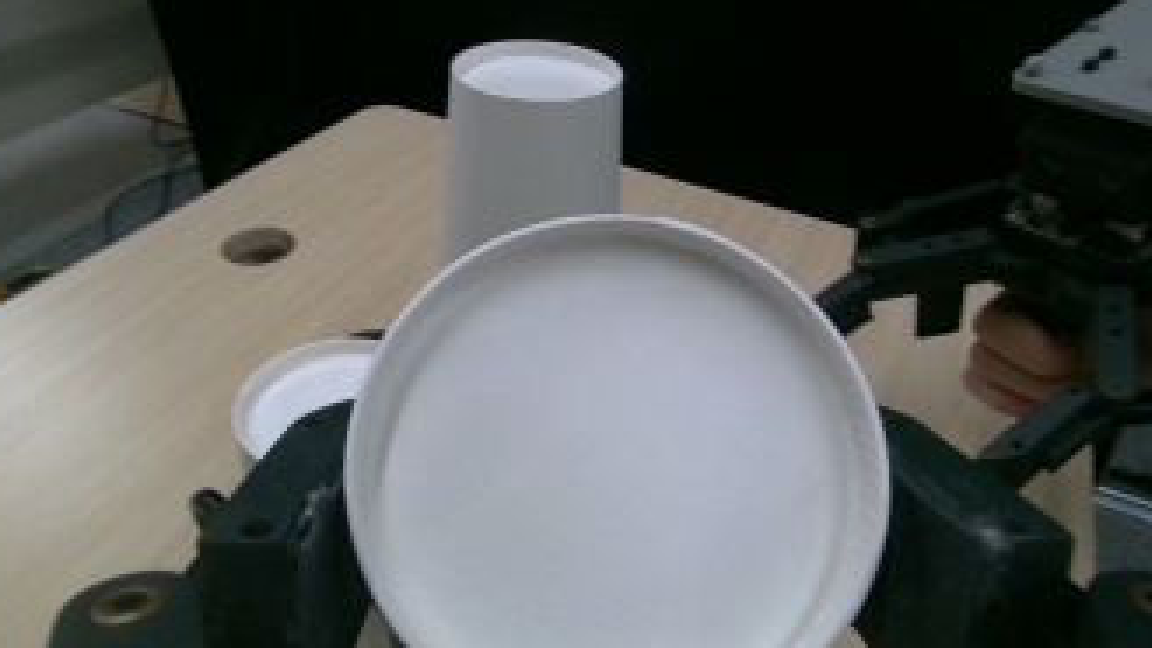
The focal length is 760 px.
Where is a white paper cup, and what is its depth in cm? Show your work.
Pixel: (533, 89)
Opposite edges: (450, 150), (618, 158)
Apparent span = √((618 - 450)² + (158 - 150)²) = 168 px
True span ≈ 5.3 cm
Distance = focal length × true span / apparent span = 760 × 5.3 / 168 = 24.0 cm
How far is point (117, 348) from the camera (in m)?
0.432
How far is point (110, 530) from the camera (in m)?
0.340
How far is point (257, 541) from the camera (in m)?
0.069
